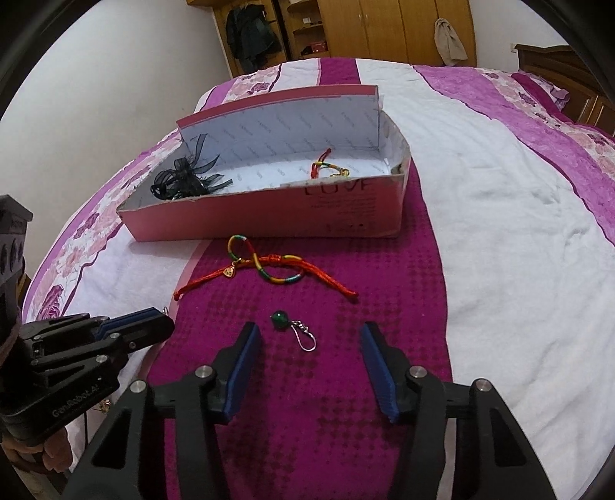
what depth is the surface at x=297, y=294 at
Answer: approximately 13.7 centimeters
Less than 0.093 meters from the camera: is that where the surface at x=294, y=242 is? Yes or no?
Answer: no
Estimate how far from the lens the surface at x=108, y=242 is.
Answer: approximately 23.7 centimeters
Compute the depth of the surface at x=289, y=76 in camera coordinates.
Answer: approximately 82.2 centimeters
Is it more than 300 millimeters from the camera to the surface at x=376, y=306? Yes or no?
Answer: no
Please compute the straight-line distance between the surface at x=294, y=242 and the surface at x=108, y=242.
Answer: approximately 27.2 centimeters
